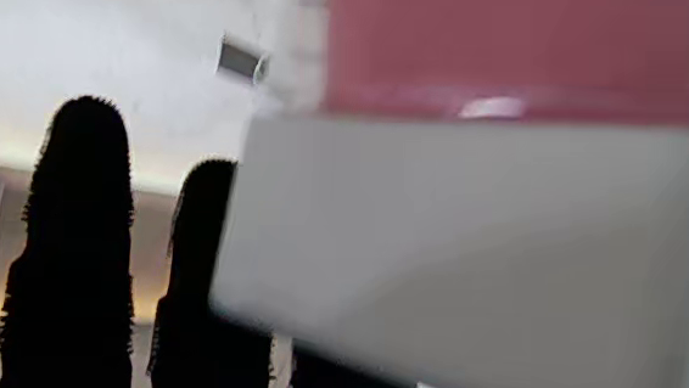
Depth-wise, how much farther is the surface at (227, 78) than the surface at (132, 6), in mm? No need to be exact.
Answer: 92 millimetres
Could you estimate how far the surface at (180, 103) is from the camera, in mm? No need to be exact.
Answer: 587 millimetres
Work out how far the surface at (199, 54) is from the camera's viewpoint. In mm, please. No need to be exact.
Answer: 603 millimetres
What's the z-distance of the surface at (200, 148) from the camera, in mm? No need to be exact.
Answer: 611 millimetres
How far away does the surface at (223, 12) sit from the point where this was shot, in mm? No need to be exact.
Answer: 635 millimetres
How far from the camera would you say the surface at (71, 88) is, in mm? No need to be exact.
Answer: 495 millimetres
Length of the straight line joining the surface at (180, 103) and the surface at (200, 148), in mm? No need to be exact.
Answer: 48 millimetres
